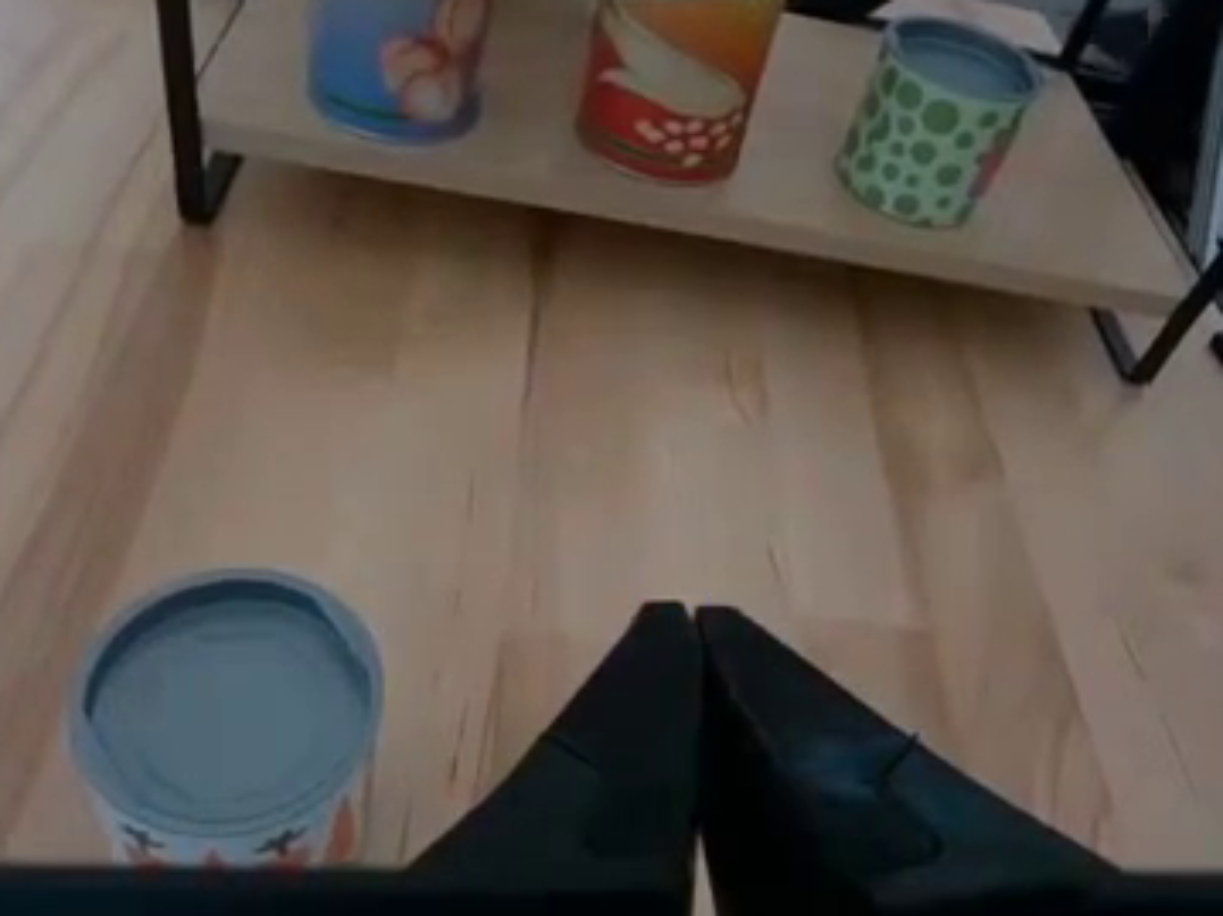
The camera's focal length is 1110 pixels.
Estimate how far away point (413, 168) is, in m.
0.417
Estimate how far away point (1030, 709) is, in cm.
35.4
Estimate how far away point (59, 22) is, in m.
0.519
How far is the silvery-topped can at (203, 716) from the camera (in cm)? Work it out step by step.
True size ≈ 5.9 cm
Endpoints: (73, 716), (379, 716)
Size in the image = 379 − 73 = 306 px
Depth = focal length × true size / size in the image = 1110 × 5.9 / 306 = 21.4 cm
